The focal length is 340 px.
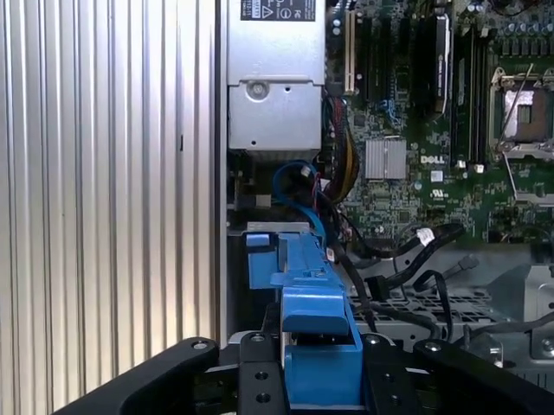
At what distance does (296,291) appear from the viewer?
11.7 centimetres

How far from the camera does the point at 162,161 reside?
39.7 centimetres

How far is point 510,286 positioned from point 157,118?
407 mm

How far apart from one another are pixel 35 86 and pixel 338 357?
455 millimetres

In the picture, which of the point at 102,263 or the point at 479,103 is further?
the point at 102,263

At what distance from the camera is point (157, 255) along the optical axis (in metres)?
0.402

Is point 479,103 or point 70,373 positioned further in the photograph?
point 70,373

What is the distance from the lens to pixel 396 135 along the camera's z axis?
37.1cm

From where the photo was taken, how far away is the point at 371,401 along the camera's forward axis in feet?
0.279

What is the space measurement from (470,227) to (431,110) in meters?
0.149

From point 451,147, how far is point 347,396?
343 millimetres

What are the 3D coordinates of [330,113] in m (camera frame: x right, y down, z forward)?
(0.047, -0.087, 0.304)

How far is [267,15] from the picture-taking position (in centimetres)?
22.7

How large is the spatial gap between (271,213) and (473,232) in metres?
0.239

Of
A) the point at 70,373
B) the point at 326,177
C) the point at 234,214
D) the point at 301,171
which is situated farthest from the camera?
the point at 70,373

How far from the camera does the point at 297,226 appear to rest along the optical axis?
0.248 m

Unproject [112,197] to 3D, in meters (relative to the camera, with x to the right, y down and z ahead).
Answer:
(-0.194, -0.016, 0.398)

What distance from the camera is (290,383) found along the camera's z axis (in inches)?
3.98

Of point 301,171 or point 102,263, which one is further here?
point 102,263

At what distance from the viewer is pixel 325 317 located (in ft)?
0.351

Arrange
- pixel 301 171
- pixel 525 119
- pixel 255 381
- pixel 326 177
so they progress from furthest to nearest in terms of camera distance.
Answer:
pixel 525 119 → pixel 326 177 → pixel 301 171 → pixel 255 381

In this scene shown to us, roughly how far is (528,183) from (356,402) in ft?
1.263

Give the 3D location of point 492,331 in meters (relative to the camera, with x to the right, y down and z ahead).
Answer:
(0.170, 0.095, 0.267)
